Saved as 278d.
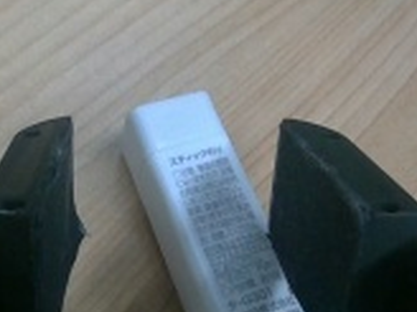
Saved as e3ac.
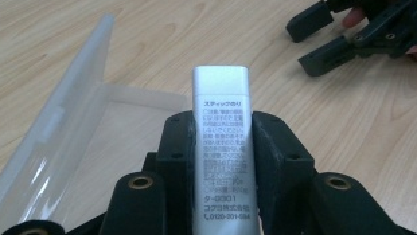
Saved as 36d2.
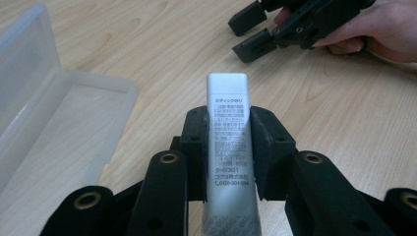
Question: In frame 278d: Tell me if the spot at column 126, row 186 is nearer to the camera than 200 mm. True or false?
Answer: true

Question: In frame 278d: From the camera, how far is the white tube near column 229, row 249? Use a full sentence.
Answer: The white tube near column 229, row 249 is at a depth of 110 mm.

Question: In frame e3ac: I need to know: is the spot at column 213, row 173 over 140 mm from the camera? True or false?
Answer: false

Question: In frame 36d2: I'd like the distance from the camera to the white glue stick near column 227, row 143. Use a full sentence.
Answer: From where the picture was taken, the white glue stick near column 227, row 143 is about 92 mm away.

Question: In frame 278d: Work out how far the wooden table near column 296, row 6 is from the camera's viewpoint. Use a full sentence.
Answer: The camera sees the wooden table near column 296, row 6 at a depth of 171 mm.

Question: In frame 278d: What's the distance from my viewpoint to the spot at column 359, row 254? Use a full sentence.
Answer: The camera sees the spot at column 359, row 254 at a depth of 74 mm.

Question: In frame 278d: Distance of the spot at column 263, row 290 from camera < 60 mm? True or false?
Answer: false

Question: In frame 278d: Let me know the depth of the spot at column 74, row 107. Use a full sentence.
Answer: From where the picture was taken, the spot at column 74, row 107 is about 138 mm away.

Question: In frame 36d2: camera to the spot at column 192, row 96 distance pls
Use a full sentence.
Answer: From the lens, the spot at column 192, row 96 is about 213 mm away.

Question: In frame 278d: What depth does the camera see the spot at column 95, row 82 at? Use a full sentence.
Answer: Looking through the camera, the spot at column 95, row 82 is about 143 mm away.

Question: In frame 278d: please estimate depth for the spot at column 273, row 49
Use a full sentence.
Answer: From where the picture was taken, the spot at column 273, row 49 is about 161 mm away.

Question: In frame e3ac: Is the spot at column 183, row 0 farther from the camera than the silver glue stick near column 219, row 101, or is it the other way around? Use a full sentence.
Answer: Depth comparison of the spot at column 183, row 0 and the silver glue stick near column 219, row 101: the farther is the spot at column 183, row 0.

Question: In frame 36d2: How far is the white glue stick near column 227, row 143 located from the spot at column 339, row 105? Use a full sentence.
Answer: Taking depth into account, the white glue stick near column 227, row 143 and the spot at column 339, row 105 are 178 mm apart.

